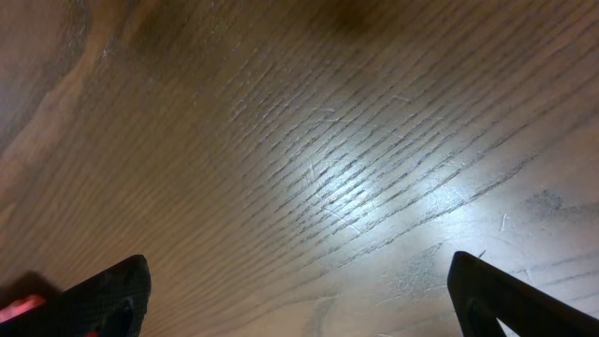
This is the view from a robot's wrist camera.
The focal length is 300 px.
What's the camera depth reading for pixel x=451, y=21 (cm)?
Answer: Roughly 11.6 centimetres
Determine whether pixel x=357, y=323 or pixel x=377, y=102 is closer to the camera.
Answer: Pixel x=377, y=102
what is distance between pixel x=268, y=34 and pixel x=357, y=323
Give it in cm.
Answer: Roughly 18.6 centimetres
